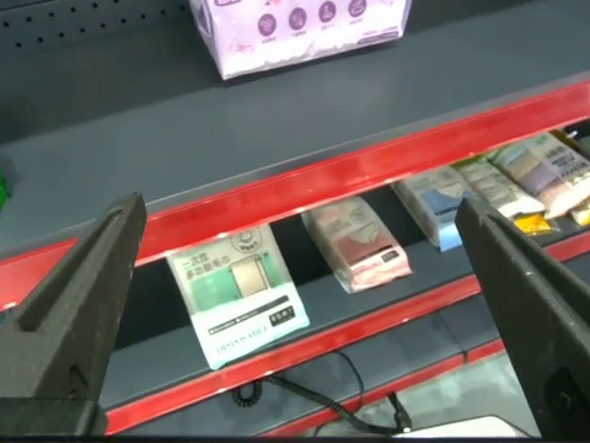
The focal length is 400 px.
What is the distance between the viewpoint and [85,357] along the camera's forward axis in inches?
3.36

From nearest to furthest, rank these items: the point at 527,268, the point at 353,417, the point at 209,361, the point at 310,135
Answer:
the point at 527,268 < the point at 310,135 < the point at 209,361 < the point at 353,417

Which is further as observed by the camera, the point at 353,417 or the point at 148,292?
the point at 353,417

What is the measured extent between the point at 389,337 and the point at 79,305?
1.094 metres

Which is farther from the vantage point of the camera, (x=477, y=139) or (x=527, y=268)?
(x=477, y=139)

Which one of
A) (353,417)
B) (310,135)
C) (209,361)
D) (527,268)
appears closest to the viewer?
(527,268)

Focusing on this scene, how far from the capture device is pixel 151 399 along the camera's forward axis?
0.665 metres

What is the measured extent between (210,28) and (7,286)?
29.2 centimetres

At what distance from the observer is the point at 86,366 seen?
0.086 meters

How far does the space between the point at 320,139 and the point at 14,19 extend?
391mm

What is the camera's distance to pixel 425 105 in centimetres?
39.0

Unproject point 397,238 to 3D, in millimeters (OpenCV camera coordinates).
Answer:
(202, 33, 807)

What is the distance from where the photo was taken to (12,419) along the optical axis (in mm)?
61

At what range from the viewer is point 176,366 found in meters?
0.686

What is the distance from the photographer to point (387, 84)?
41.3 centimetres

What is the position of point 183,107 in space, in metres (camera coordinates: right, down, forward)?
(-0.115, -0.117, 0.409)

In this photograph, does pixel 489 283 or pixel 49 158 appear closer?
pixel 489 283

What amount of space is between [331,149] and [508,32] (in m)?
0.275

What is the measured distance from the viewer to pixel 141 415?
0.675m

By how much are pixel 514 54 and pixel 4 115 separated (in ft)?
1.791

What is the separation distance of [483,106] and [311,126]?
162 mm

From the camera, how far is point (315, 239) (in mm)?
803

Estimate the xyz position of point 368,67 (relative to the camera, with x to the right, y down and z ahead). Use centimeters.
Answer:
(7.7, -16.4, 43.4)
